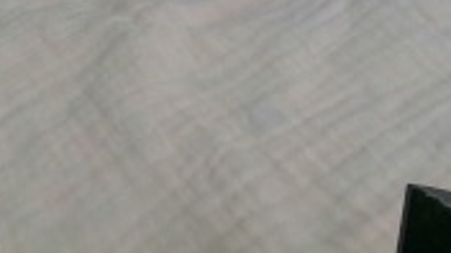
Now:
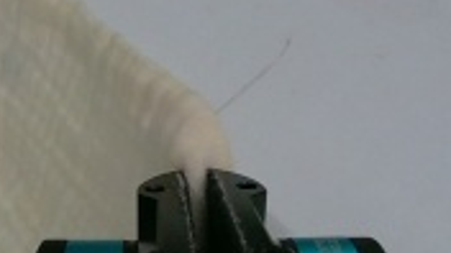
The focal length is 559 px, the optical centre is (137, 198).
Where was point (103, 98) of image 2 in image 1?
out of view
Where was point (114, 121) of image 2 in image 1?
out of view
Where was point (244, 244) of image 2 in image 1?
on the gripper
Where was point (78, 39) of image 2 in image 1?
out of view
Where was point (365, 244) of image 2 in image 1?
on the gripper
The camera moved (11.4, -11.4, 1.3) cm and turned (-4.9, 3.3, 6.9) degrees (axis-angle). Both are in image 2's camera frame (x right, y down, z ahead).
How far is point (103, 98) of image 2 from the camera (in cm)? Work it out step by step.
In image 1: out of view, so can't triangulate
Estimated depth ≈ 17.2 cm
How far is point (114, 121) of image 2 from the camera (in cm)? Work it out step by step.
In image 1: out of view, so can't triangulate
Estimated depth ≈ 17.0 cm
